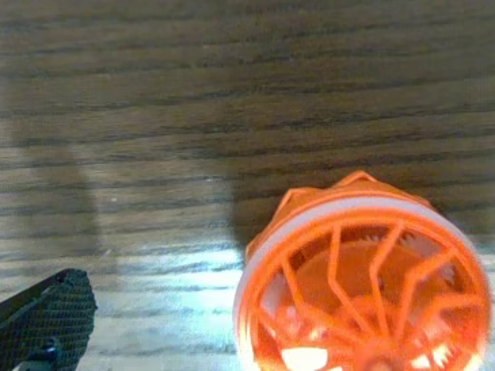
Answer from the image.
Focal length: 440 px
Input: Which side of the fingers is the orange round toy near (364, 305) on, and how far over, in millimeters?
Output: The off-center distance of the orange round toy near (364, 305) from the gripper centerline is 14 mm right.
